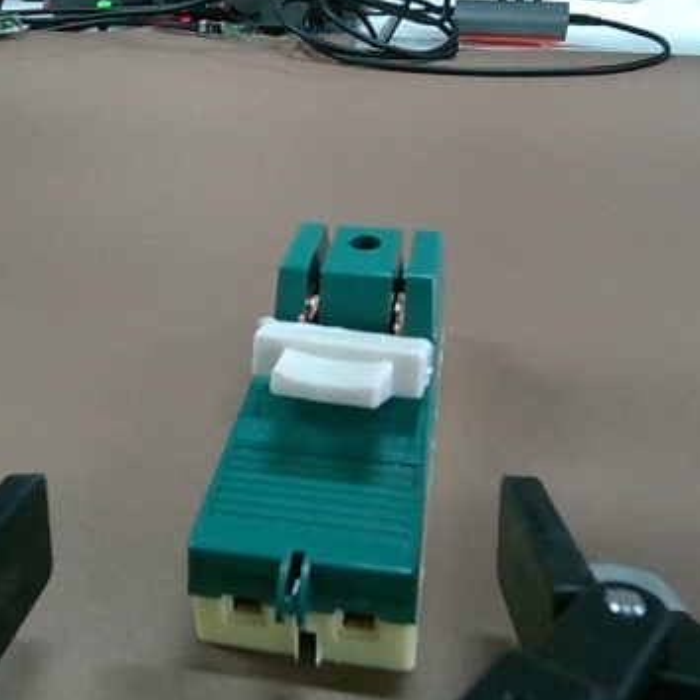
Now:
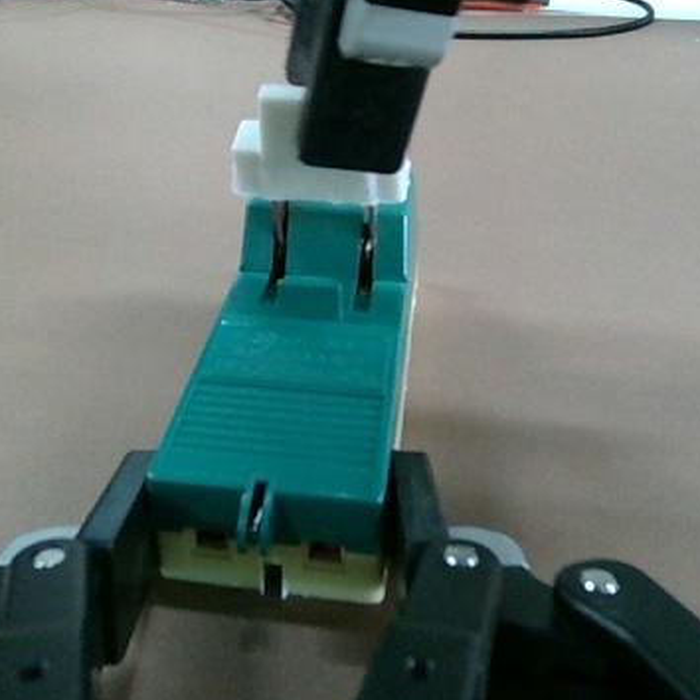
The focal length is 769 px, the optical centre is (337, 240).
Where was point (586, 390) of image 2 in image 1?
[611, 447]
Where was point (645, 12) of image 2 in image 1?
[662, 48]
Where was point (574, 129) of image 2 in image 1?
[593, 171]
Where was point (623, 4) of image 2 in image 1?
[640, 40]
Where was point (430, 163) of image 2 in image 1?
[450, 207]
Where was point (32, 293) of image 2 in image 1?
[66, 343]
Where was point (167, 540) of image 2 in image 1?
[204, 605]
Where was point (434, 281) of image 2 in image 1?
[456, 332]
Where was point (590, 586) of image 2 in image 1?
on the gripper
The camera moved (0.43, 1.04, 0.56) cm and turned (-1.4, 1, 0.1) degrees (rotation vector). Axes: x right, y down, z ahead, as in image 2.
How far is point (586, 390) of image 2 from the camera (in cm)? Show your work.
In image 1: (611, 447)
Lens distortion: small
Corrected for the turn = (611, 447) rotated by (1.4, -1, -0.1) degrees = (595, 425)
Disparity in y = 425 - 390 = 35 px
Pixels from centre = 425 - 240 = 185 px
Depth = (focal length * move down - pixels from centre * move ahead) / disparity = (769 * 1.04 - 185 * 0.56) / 35 = (799.76 - 103.6) / 35 = 696.16 / 35 = 19.9 cm
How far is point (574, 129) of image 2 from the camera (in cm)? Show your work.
In image 1: (593, 171)
Lens distortion: small
Corrected for the turn = (593, 171) rotated by (1.4, -1, -0.1) degrees = (579, 152)
Disparity in y = 152 - 129 = 23 px
Pixels from centre = 152 - 240 = -88 px
Depth = (focal length * move down - pixels from centre * move ahead) / disparity = (769 * 1.04 - (-88) * 0.56) / 23 = (799.76 - (-49.28)) / 23 = 849.04 / 23 = 36.9 cm
